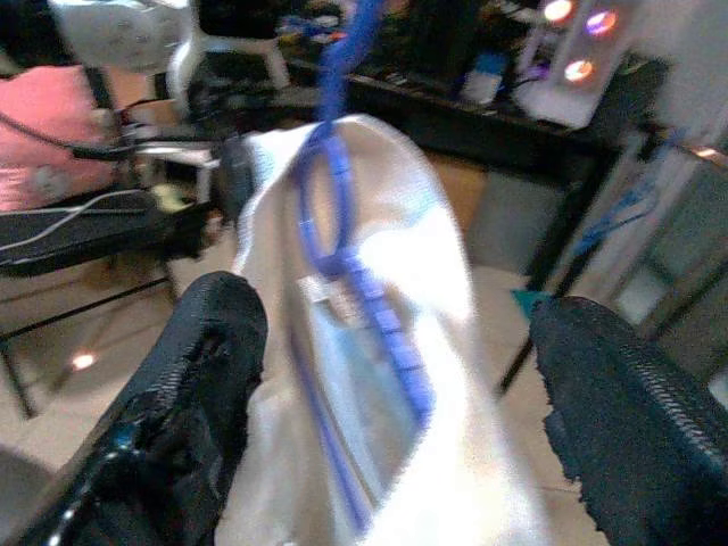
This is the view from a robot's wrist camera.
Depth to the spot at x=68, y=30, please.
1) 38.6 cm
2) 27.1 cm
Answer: 2
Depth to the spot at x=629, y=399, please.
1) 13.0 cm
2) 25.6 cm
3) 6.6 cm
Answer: 3
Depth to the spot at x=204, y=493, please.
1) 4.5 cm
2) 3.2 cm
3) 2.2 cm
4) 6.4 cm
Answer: 4
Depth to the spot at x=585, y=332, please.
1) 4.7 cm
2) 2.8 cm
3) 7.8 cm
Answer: 3
